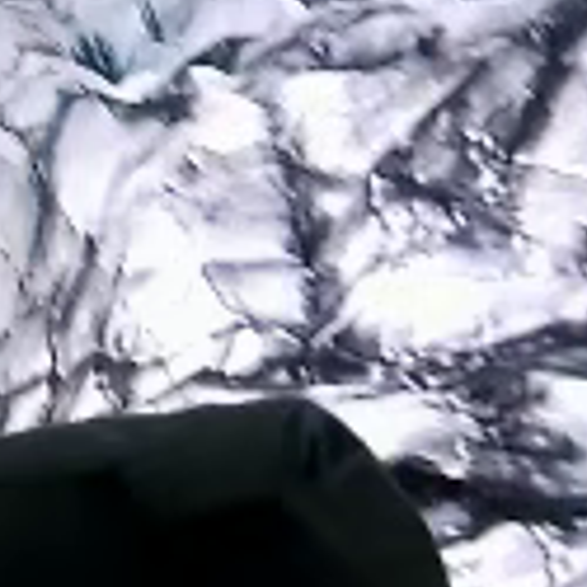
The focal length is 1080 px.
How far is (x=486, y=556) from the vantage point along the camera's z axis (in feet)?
0.751

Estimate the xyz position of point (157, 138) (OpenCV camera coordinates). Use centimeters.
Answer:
(-3.2, -3.6, 25.0)

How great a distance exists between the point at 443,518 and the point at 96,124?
0.391 feet

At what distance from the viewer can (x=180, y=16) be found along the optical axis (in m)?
0.253

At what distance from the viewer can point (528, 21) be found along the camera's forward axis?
238 millimetres

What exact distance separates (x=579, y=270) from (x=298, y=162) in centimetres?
6.3

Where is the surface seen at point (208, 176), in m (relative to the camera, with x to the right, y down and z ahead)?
(-0.019, -0.027, 0.247)

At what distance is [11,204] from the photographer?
10.07 inches

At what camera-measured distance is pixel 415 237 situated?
0.237m

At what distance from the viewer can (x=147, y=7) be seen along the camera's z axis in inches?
10.01

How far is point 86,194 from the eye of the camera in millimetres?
252

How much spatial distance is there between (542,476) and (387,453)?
31 mm

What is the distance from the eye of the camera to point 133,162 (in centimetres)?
25.1

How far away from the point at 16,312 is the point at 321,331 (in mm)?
73

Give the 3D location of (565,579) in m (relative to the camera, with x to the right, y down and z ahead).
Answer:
(0.054, 0.058, 0.226)

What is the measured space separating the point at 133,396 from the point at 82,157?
5.9 centimetres

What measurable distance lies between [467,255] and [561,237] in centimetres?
1.9

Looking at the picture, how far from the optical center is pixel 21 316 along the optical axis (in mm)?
252
